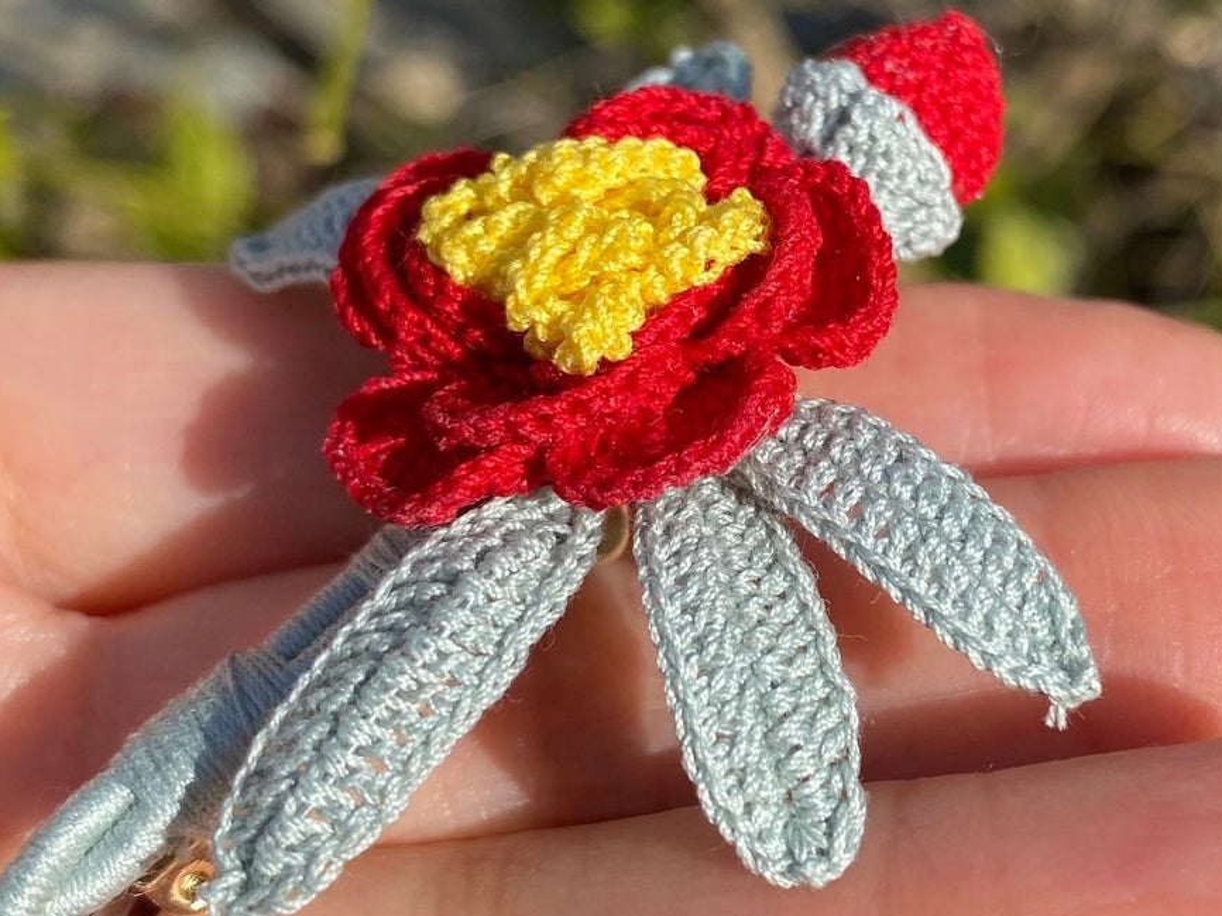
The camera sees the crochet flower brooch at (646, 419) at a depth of 0.15 m.
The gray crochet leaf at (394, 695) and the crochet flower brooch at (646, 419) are 0.02 m apart.
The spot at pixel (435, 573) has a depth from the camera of 0.15 m.
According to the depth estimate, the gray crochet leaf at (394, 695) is 0.14 m from the camera.
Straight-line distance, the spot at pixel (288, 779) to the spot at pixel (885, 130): 0.05 m.
